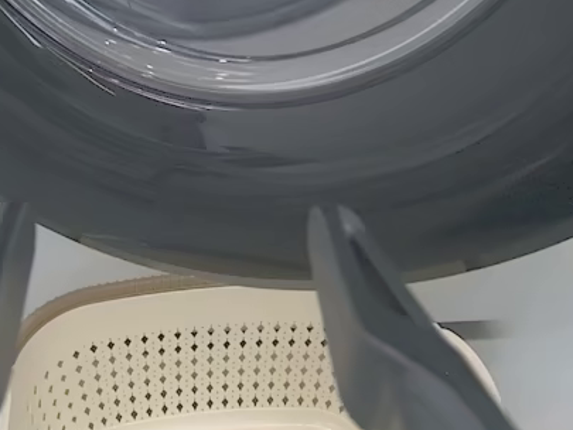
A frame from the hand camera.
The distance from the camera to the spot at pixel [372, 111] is 15.5 inches.
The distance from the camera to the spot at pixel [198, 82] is 15.4 inches.
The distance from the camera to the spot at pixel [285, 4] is 15.5 inches.
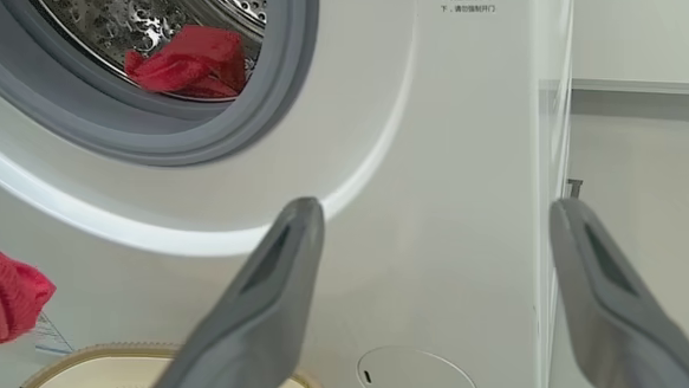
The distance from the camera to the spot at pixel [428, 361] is 18.8 inches.
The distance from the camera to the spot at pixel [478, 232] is 14.9 inches.
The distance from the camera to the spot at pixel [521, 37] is 11.5 inches.
